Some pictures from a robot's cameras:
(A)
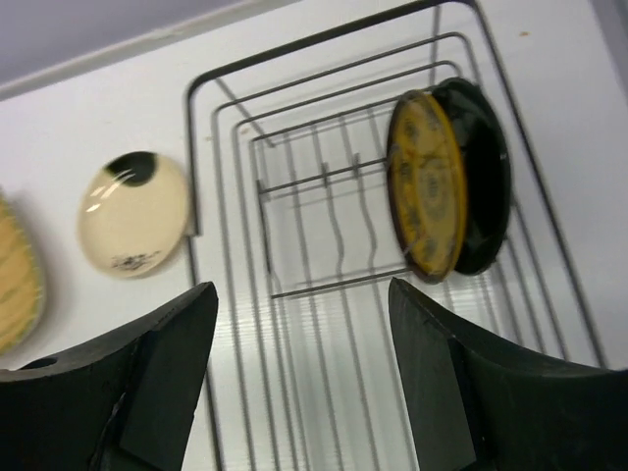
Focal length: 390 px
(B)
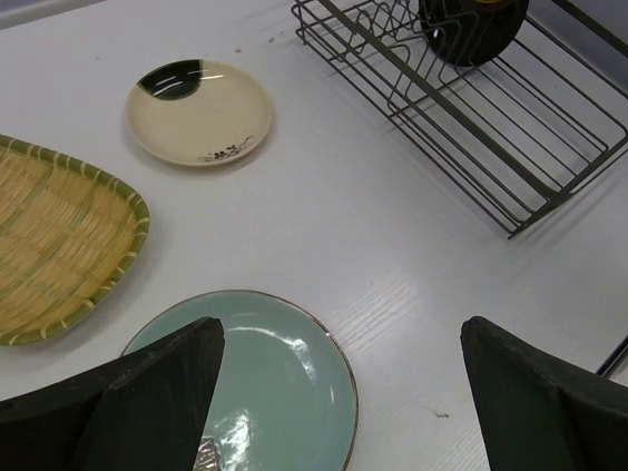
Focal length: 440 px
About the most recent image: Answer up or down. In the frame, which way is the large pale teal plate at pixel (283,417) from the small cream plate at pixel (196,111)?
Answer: down
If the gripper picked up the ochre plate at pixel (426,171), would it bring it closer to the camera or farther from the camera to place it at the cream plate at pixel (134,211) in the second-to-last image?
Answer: farther
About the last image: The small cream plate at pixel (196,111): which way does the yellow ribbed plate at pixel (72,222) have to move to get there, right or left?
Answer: right
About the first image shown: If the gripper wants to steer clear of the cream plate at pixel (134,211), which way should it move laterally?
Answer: right
